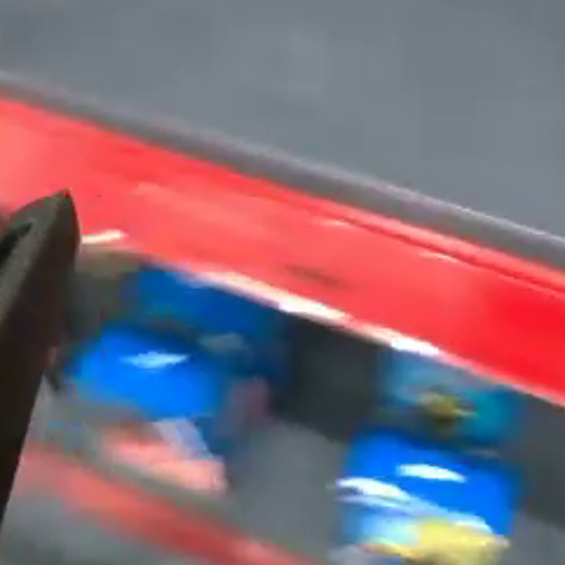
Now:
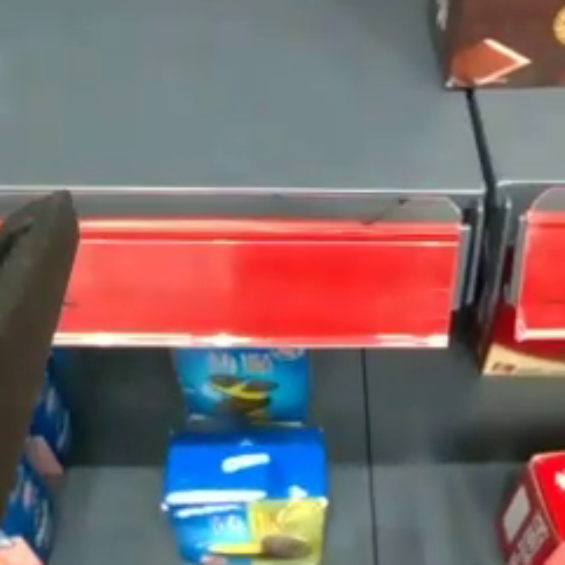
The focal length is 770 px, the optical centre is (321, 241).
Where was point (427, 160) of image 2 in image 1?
out of view
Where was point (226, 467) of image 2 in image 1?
[410, 470]
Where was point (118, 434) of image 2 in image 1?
[323, 399]
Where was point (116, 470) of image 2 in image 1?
[309, 432]
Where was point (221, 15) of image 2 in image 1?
[564, 53]
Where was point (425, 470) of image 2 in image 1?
out of view
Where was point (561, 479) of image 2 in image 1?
out of view
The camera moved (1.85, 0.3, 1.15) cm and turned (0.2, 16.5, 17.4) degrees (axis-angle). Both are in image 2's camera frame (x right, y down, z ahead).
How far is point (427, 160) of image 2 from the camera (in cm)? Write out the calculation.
In image 1: out of view, so can't triangulate
Depth ≈ 22.6 cm
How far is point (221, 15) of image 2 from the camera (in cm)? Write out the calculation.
In image 1: (564, 53)
Lens distortion: small
With the camera's turn undone = (564, 53) rotated by (-0.2, -16.5, -17.4) degrees = (274, 34)
Disparity in x = 274 − 221 = 53 px
Pixels from centre = 274 − 321 = -47 px
Depth = (focal length × move right − pixels from centre × move ahead) ÷ disparity = (770 × 1.85 − (-47) × 1.15) ÷ 53 = (1424.5 − (-54.05)) ÷ 53 = 1478.55 ÷ 53 = 27.9 cm
